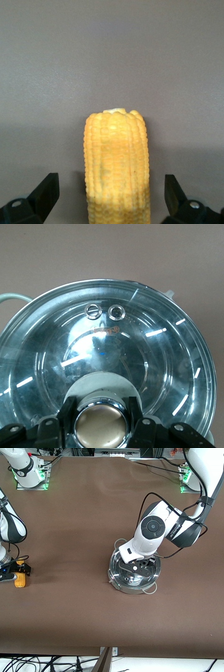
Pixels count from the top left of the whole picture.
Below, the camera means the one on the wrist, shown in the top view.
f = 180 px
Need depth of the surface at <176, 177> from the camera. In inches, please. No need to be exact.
Somewhere near 6 in.
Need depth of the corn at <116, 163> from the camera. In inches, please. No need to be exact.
Somewhere near 5 in.
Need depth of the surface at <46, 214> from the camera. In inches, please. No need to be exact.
Somewhere near 5 in.
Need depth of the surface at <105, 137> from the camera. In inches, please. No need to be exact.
Somewhere near 5 in.
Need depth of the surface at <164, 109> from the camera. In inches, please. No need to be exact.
Somewhere near 7 in.
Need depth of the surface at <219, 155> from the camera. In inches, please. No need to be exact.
Somewhere near 6 in.
